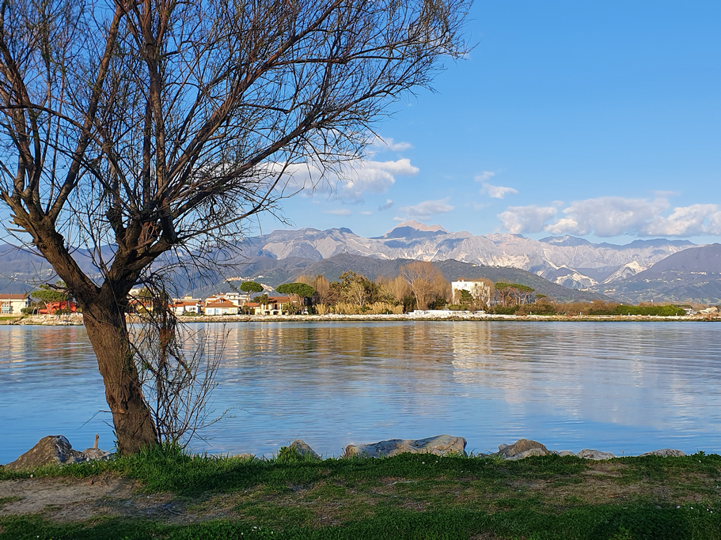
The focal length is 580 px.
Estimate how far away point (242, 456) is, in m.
8.95
